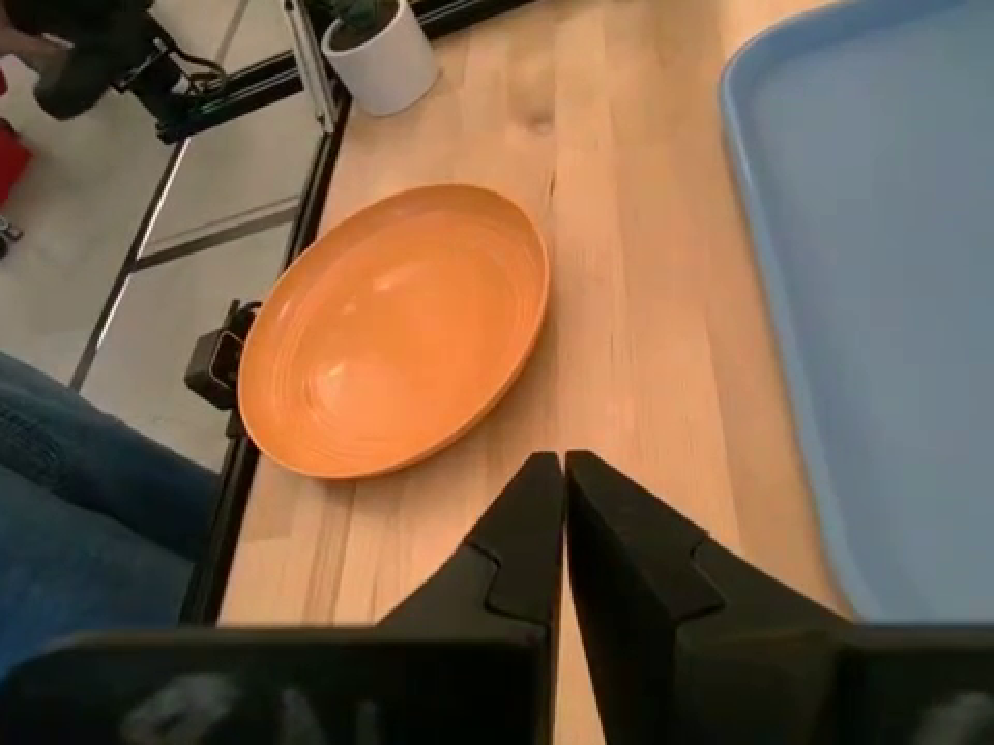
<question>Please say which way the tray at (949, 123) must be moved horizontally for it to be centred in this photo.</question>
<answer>Left.</answer>
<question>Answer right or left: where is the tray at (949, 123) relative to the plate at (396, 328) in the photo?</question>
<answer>Right.</answer>
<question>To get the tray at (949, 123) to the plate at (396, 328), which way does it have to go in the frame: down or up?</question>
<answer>Down.</answer>
